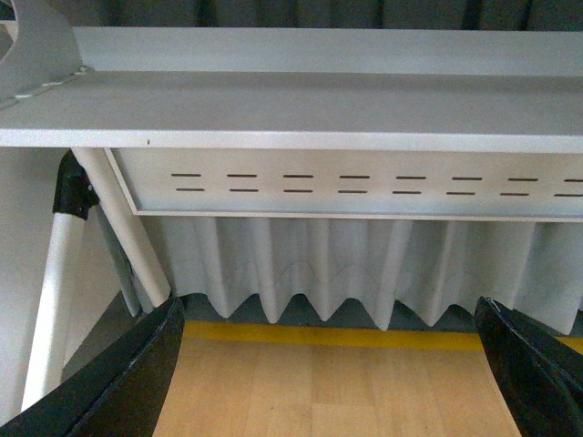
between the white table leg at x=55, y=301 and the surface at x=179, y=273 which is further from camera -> the surface at x=179, y=273
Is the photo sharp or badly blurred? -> Fairly sharp
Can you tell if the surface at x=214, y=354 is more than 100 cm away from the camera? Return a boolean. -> false
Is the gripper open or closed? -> The gripper is open, with its two dark fingers far apart.
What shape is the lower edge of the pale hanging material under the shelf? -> The lower edge is a zigzag of downward-pointing, scalloped points.
